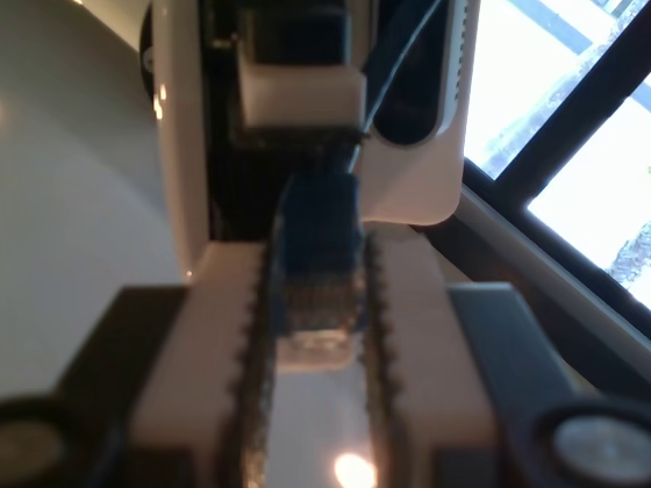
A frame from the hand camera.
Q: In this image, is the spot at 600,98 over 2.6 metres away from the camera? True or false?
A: False.
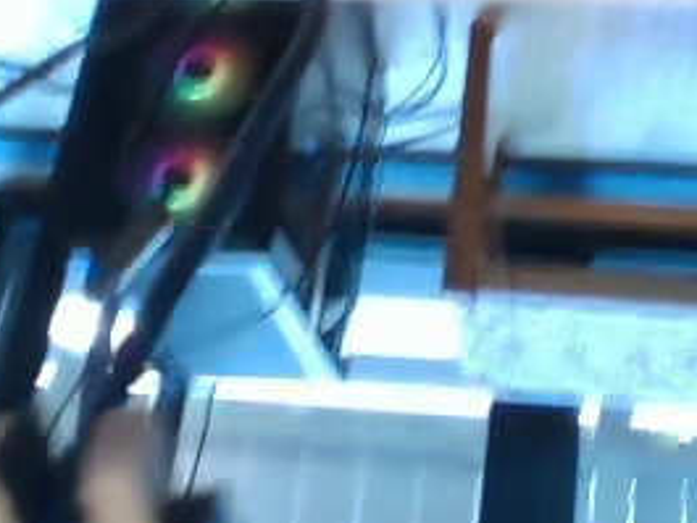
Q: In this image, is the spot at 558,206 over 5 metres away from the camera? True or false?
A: False.
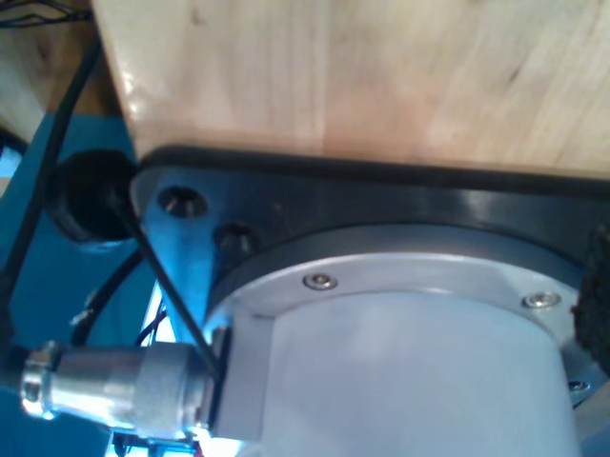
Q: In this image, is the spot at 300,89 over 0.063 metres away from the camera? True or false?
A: True.
